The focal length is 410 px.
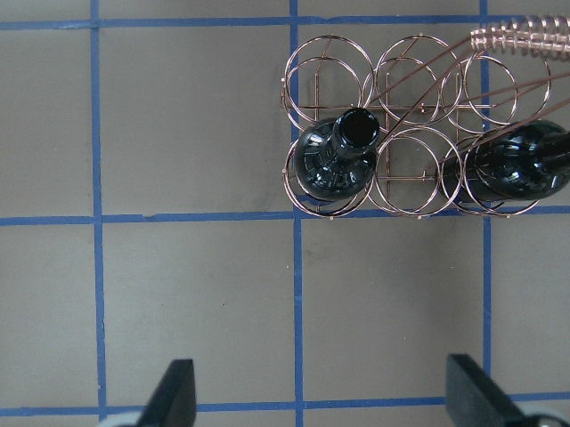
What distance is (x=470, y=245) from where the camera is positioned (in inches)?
20.28

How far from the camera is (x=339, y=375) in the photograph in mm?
516

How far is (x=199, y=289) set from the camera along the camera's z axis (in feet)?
1.67

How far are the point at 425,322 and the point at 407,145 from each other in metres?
0.22

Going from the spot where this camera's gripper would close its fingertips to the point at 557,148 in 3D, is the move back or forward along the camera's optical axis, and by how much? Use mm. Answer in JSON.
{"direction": "forward", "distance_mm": 148}

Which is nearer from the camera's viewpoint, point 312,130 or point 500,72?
point 312,130

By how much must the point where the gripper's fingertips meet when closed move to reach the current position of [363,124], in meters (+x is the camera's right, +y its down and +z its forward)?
(0.035, -0.114, 0.096)

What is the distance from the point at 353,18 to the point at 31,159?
0.43 metres

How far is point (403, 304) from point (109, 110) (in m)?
0.43

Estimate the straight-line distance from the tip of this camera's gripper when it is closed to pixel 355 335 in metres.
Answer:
0.38

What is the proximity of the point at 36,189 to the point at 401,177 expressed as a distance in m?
0.45

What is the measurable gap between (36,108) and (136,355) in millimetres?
327

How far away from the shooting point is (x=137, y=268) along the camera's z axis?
506mm

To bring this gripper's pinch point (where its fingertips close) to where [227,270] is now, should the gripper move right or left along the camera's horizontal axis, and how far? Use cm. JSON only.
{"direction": "left", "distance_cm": 8.8}

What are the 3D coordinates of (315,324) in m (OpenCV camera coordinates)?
(0.032, 0.142, 0.513)

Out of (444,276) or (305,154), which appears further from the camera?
(444,276)

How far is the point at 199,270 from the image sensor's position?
0.51 m

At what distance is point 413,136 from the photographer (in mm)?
513

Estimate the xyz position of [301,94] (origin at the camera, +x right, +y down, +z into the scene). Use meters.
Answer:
(0.014, -0.143, 0.506)

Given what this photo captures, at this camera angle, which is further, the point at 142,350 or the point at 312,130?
the point at 142,350

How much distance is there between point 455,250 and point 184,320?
348mm

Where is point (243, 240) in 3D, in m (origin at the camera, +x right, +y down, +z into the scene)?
(-0.058, 0.037, 0.509)

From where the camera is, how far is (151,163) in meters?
0.50

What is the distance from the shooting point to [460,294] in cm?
51.6

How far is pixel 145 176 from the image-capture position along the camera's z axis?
19.83 inches
